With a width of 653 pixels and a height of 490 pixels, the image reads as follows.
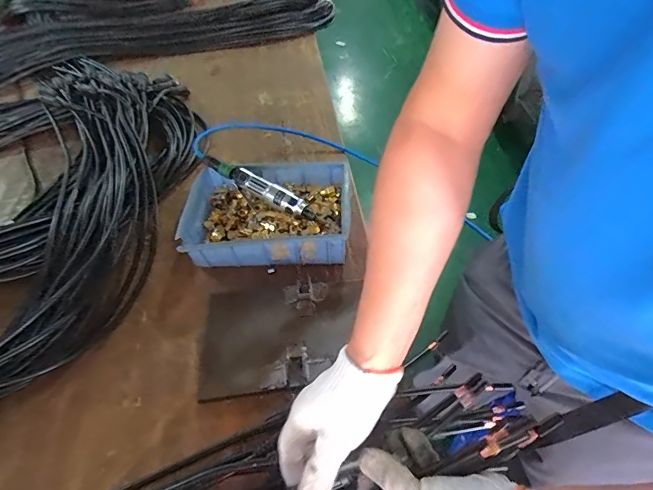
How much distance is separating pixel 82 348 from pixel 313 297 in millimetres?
373

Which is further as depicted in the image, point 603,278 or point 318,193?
point 318,193

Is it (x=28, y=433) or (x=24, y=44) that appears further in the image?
(x=24, y=44)

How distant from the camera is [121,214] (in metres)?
0.80

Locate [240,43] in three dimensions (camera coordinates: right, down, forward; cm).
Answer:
(-29.5, -68.5, 140.1)

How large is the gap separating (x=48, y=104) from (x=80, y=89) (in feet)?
0.29

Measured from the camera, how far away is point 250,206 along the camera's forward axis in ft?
2.65

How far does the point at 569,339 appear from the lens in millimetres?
384

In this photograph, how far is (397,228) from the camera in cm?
38.7

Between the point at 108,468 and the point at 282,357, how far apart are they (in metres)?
0.27

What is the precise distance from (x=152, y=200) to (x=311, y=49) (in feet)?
2.53

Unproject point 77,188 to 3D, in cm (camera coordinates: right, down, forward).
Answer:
(-49.2, -11.1, 81.2)

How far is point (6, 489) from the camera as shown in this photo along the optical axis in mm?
536

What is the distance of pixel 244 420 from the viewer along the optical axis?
569 mm

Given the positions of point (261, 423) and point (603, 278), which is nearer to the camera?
point (603, 278)

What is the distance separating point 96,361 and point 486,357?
23.96 inches

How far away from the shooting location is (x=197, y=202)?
0.79m

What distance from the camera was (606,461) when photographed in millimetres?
493

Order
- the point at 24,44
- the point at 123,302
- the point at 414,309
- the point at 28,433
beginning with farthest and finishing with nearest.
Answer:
the point at 24,44 → the point at 123,302 → the point at 28,433 → the point at 414,309

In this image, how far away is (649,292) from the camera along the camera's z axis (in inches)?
9.90

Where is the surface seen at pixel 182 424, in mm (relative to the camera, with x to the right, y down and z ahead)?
(-203, 254, 580)

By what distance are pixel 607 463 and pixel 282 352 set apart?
17.17 inches

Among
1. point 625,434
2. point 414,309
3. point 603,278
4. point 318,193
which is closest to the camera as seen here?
point 603,278
